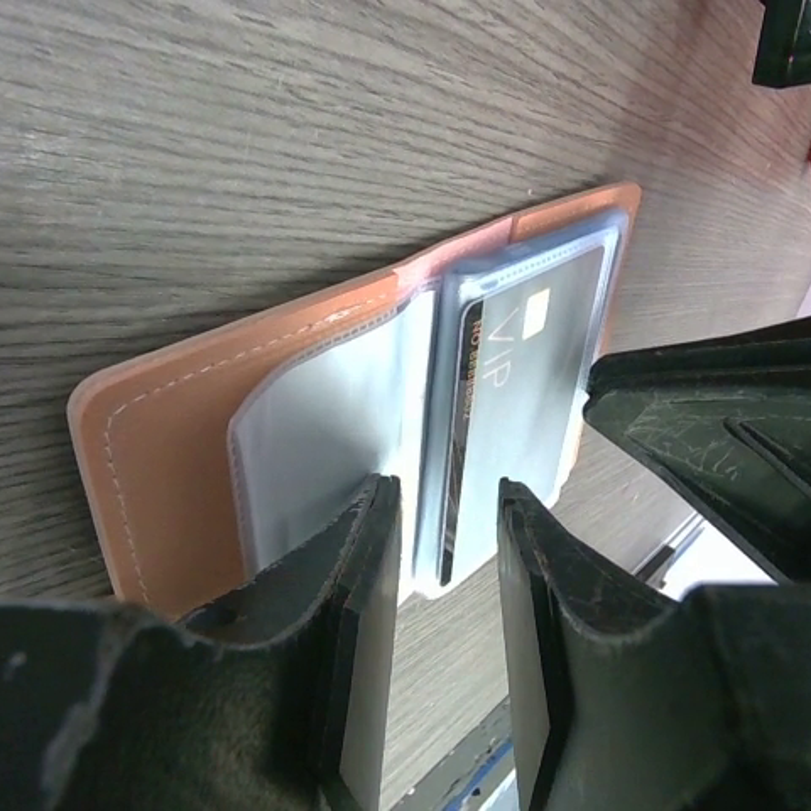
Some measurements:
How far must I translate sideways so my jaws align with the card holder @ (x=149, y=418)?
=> From here, 4.0 centimeters to the left.
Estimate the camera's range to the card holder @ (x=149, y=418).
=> I'd say 9.2 centimeters.
